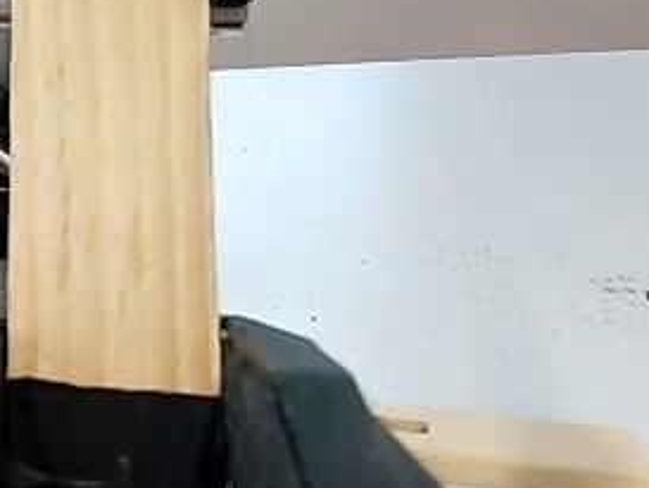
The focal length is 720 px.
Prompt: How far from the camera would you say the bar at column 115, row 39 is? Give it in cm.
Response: About 10.6 centimeters.

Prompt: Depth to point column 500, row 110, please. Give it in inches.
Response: About 29.6 inches.

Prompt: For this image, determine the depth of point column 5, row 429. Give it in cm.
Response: About 8.4 centimeters.

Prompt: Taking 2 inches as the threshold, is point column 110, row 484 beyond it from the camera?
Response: Yes.

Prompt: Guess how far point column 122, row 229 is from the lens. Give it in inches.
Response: About 3.9 inches.

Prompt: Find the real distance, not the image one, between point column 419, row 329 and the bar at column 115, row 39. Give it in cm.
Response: About 38.4 centimeters.

